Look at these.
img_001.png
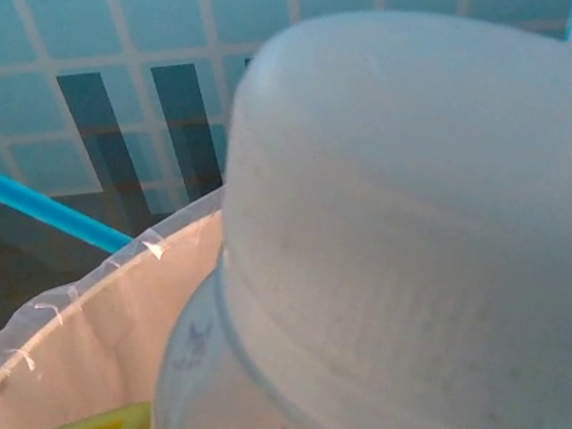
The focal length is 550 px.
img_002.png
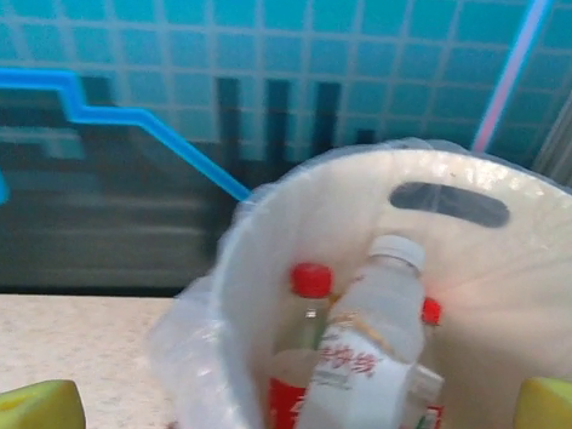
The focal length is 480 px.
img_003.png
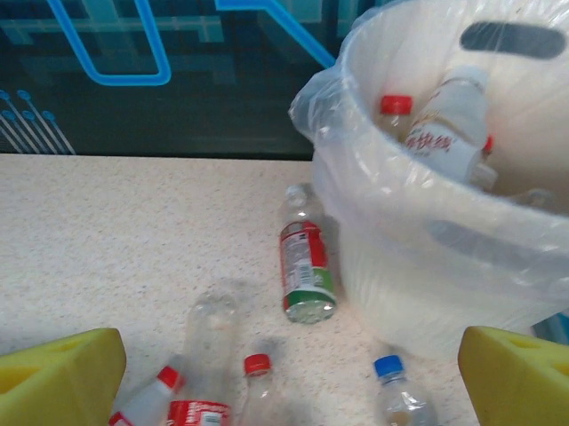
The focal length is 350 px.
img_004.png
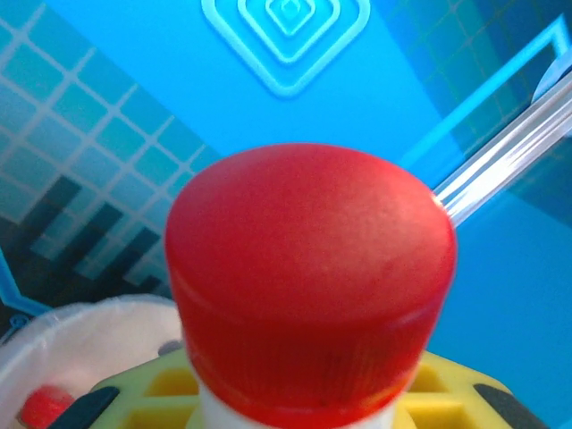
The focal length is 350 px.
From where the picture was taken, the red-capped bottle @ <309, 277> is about 4.3 centimeters away.
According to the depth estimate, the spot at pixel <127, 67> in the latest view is 28.0 centimeters from the camera.
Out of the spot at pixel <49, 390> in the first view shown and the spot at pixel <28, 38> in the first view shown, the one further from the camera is the spot at pixel <28, 38> in the first view shown.
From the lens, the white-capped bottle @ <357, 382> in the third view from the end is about 28.3 centimeters away.
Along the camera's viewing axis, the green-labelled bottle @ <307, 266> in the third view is 41.2 centimeters out.
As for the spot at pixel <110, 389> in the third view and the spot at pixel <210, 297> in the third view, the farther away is the spot at pixel <210, 297> in the third view.
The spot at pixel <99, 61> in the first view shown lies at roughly 25.6 centimeters from the camera.
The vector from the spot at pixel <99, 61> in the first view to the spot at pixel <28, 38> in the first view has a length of 2.9 centimeters.
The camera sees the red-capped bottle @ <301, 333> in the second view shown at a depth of 35.5 centimeters.
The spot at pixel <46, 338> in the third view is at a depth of 44.2 centimeters.
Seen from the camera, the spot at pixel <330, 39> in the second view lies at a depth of 37.7 centimeters.
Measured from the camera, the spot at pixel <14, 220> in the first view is 31.3 centimeters away.
